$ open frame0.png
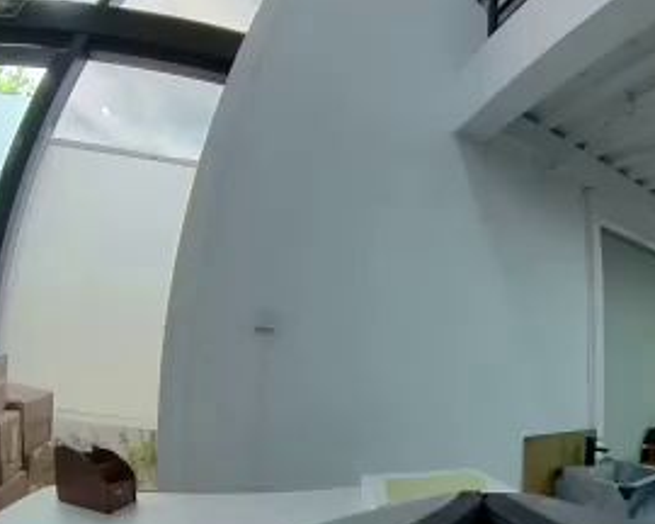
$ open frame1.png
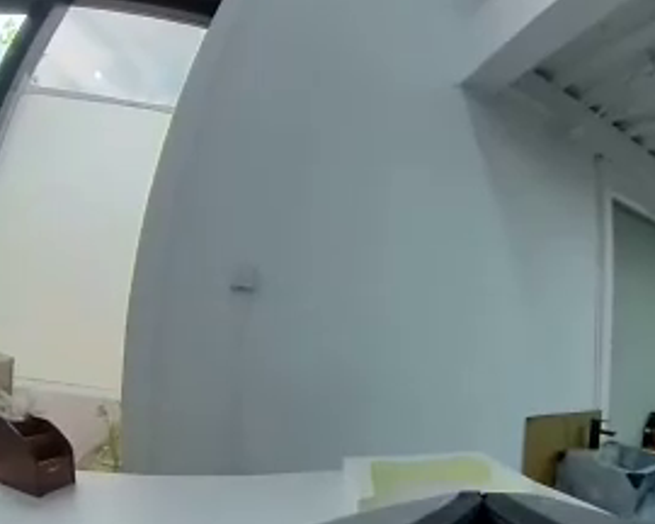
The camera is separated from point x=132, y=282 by 1.28m.
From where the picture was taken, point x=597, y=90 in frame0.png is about 1.61m away.
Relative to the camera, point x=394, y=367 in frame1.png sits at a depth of 1.44m.
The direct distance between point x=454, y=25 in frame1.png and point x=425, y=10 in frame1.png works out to 0.18m.
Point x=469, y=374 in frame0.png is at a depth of 1.65m.
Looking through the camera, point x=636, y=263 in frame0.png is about 2.44m away.
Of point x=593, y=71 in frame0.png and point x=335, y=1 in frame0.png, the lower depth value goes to point x=593, y=71 in frame0.png.
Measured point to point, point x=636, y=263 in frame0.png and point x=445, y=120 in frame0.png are 2.21m apart.
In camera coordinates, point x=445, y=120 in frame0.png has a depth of 1.98m.
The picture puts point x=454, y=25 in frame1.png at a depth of 1.84m.
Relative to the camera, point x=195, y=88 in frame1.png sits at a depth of 1.45m.
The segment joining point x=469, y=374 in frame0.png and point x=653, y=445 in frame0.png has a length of 2.09m.
